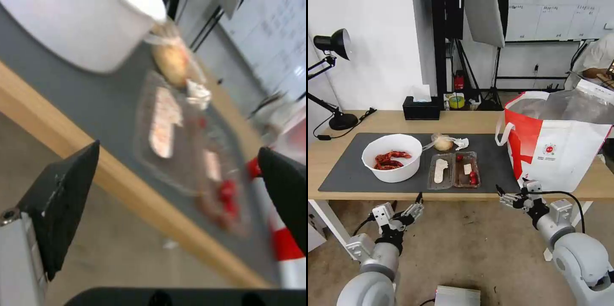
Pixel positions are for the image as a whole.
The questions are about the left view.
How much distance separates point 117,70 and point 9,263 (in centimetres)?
28.8

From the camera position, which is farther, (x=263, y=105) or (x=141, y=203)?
(x=263, y=105)

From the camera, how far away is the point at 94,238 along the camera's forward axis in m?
1.03

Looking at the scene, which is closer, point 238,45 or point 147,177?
point 147,177

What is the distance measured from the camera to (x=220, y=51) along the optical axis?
3042mm

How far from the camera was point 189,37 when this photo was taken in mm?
2952

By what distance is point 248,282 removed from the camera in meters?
0.30

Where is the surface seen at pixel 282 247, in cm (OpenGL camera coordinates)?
(25.9, -14.1, -39.8)

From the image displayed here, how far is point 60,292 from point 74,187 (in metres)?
0.89

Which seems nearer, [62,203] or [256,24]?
[62,203]

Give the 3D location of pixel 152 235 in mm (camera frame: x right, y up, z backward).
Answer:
(-3, -392, -1305)

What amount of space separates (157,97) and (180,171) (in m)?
0.12

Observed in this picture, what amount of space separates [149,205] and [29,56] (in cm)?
17.2

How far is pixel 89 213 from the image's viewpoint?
3.540ft

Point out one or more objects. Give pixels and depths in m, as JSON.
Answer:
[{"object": "tray", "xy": [179, 148], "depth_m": 0.338}]

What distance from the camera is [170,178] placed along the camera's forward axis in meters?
0.28

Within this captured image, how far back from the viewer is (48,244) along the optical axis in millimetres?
78

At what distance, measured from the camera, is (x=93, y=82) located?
0.876ft
